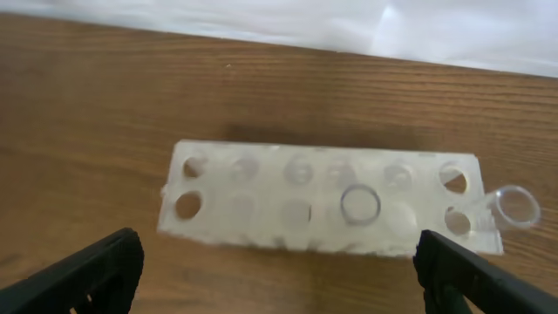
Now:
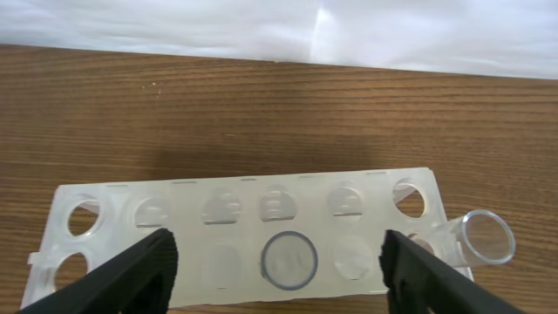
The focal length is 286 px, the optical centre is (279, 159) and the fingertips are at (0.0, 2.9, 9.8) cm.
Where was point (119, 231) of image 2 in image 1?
[221, 179]
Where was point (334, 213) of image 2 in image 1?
[387, 185]
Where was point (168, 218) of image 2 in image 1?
[257, 174]
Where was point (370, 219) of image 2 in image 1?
[417, 192]
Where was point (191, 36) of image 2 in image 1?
[266, 25]
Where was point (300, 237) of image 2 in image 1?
[367, 191]
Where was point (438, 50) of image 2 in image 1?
[499, 49]
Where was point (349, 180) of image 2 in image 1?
[403, 159]
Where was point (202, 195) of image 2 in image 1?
[284, 159]
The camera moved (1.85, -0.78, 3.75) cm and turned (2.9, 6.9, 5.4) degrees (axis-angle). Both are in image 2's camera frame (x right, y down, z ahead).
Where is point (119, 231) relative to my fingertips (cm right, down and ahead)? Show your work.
Match in image 1: (221, 179)
Lens distortion: small
With the camera's turn undone = (221, 179) rotated by (-2.9, -6.9, -5.4) degrees = (187, 202)
Disparity in x = 187 - 119 = 68 px
Pixels from centre = 187 - 279 = -92 px
Depth = (focal length · move right - pixels from centre · move ahead) / disparity = (286 · 1.85 - (-92) · 3.75) / 68 = (529.1 - (-345)) / 68 = 874.1 / 68 = 12.9 cm
Right of the camera = (x - centre x) · depth / focal length = (119 - 279) · 12.9 / 286 = -7.2 cm
Down from the camera = (y - centre y) · depth / focal length = (231 - 159) · 12.9 / 286 = 3.2 cm
From the fingertips = (right, down, depth) - fingertips = (-7.2, 3.2, 12.9) - (0.0, 2.9, 9.8) = (-7.2, 0.3, 3.1) cm
Between the fingers? no
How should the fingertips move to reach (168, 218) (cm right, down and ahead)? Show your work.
Match in image 1: (257, 174)
Lens distortion: small
With the camera's turn undone = (257, 174) rotated by (-2.9, -6.9, -5.4) degrees = (224, 193)
Disparity in x = 224 - 168 = 56 px
Pixels from centre = 224 - 279 = -55 px
Depth = (focal length · move right - pixels from centre · move ahead) / disparity = (286 · 1.85 - (-55) · 3.75) / 56 = (529.1 - (-206.25)) / 56 = 735.35 / 56 = 13.1 cm
Right of the camera = (x - centre x) · depth / focal length = (168 - 279) · 13.1 / 286 = -5.1 cm
Down from the camera = (y - centre y) · depth / focal length = (218 - 159) · 13.1 / 286 = 2.7 cm
From the fingertips = (right, down, depth) - fingertips = (-5.1, 2.7, 13.1) - (0.0, 2.9, 9.8) = (-5.1, -0.2, 3.3) cm
Between the fingers? no
